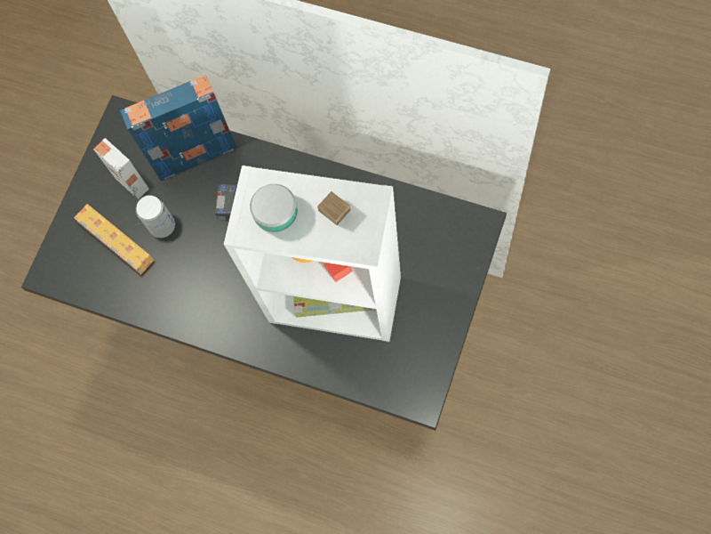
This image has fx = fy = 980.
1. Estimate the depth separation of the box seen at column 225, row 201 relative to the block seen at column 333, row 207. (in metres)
about 0.59 m
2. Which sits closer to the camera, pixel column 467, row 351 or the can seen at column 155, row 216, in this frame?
the can seen at column 155, row 216
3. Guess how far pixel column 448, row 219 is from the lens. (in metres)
about 2.37 m
